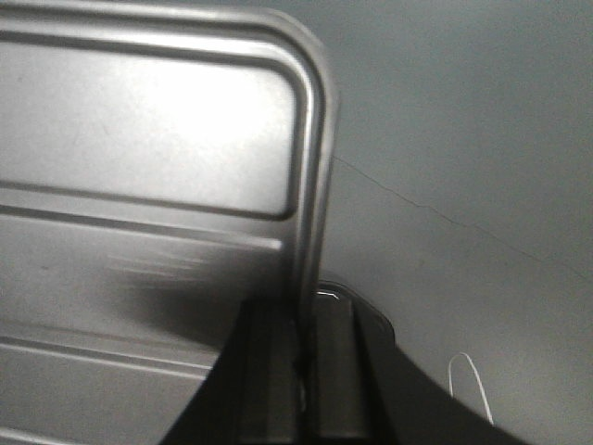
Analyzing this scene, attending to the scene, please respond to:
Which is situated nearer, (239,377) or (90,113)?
(239,377)

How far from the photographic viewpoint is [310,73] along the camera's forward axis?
0.099 m

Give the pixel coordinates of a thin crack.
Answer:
[425, 207]

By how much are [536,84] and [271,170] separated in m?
0.967

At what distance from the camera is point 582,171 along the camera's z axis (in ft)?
3.063

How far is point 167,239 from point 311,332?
44 millimetres

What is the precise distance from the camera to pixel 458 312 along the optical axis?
966mm

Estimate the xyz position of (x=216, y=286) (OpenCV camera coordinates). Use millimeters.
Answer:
(-20, 21, 117)

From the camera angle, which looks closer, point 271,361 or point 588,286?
point 271,361

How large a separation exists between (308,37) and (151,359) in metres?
0.091

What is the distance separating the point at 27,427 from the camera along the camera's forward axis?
13.7 cm

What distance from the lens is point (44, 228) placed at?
11.5 centimetres

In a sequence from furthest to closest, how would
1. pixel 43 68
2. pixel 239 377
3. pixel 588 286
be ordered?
pixel 588 286, pixel 43 68, pixel 239 377

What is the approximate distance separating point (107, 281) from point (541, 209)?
0.953m

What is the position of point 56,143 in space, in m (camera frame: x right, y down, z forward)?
(-0.058, -0.015, 0.112)

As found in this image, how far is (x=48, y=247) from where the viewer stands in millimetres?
112

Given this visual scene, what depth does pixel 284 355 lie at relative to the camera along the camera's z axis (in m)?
0.088

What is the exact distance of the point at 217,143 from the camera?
4.25 inches
